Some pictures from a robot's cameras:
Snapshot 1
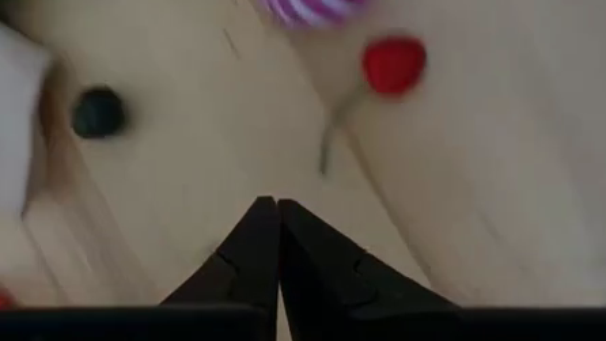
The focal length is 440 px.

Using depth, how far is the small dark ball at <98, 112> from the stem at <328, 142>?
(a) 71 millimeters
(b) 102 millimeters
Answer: b
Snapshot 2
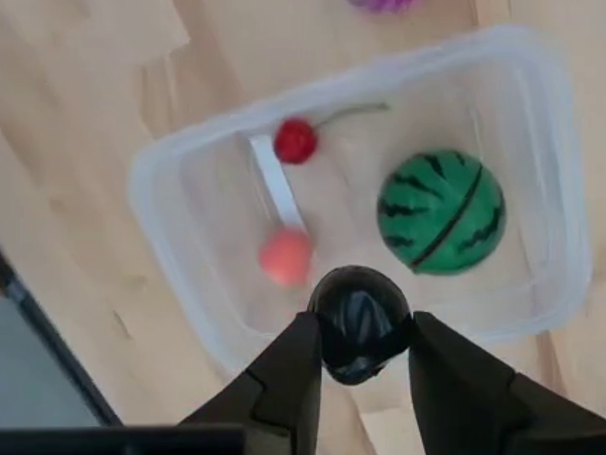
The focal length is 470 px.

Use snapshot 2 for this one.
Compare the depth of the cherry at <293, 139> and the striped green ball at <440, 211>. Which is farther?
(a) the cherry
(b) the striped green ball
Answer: a
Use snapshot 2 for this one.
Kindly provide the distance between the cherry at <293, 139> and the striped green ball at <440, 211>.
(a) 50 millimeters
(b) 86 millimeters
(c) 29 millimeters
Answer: b
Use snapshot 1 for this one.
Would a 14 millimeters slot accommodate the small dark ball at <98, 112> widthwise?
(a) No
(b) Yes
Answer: a
